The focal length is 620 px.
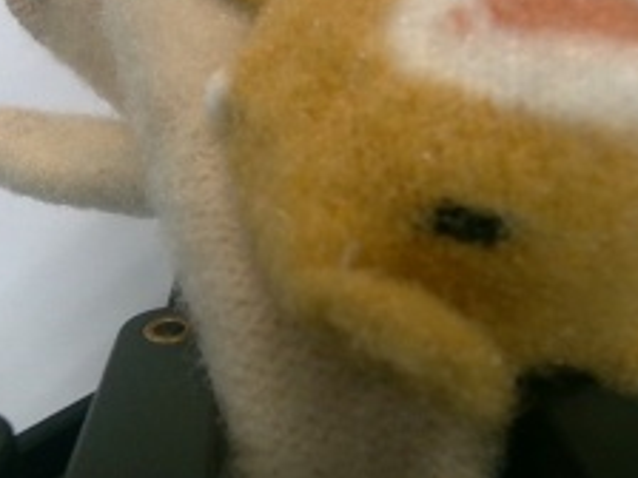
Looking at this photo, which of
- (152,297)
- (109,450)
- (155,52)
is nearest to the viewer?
(109,450)

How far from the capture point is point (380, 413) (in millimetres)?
67

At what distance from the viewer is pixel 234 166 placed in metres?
0.07

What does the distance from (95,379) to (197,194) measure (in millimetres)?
138

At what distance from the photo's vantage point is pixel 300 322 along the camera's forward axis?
6.7 centimetres

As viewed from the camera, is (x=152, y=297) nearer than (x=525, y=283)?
No

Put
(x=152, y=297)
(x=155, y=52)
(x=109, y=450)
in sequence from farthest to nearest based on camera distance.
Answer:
(x=152, y=297) > (x=155, y=52) > (x=109, y=450)

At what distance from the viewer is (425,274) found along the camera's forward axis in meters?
0.07

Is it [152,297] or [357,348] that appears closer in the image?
[357,348]

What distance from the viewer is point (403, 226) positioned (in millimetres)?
63

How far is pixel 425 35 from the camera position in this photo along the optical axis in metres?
0.06

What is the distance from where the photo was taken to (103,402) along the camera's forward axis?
6.6 cm

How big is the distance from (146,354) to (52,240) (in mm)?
145

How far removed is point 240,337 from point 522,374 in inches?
1.30

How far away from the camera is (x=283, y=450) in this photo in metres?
0.07

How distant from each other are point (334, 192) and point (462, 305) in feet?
0.06

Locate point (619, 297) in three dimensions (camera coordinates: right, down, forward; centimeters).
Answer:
(3.3, 0.6, 6.9)

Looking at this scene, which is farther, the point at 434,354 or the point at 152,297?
the point at 152,297

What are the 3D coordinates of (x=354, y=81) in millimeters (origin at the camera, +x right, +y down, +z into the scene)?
(3, -16, 62)

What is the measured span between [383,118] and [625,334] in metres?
0.04

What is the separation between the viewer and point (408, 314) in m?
0.06

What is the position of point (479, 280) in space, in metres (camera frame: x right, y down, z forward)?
(0.017, 0.004, 0.065)

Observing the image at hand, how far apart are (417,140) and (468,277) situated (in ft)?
0.05
